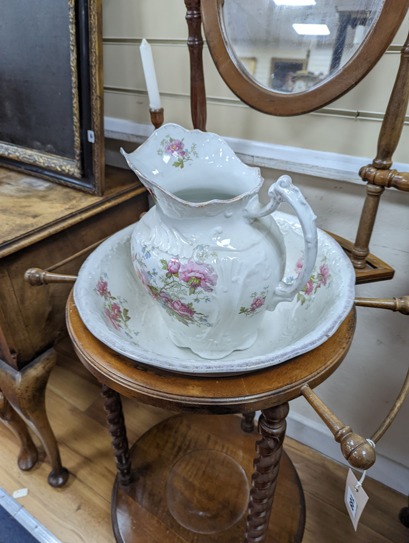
(1) Estimate the actual length of the ceramic wash bowl at (276,333). In inches, please. Number only.
Solution: 16
(2) I need the width of the jug spout at (192,173). In inches, please. Number only.
Solution: 5
(3) Pick the farther one: the auction tag at (354,499) or the white candle at (150,75).
Solution: white candle
(4) Which of the two, the auction tag at (354,499) or the jug spout at (192,173), is bigger when measured along its longest axis?
Solution: jug spout
(5) Exceeds 0.35 inches in width: the white candle at (150,75)?
Solution: Yes
(6) Width across the floral ceramic jug at (212,241), please. In inches, please. Number only.
Solution: 9
(7) Actual length of the white candle at (150,75), please. In inches, please. Number only.
Solution: 5
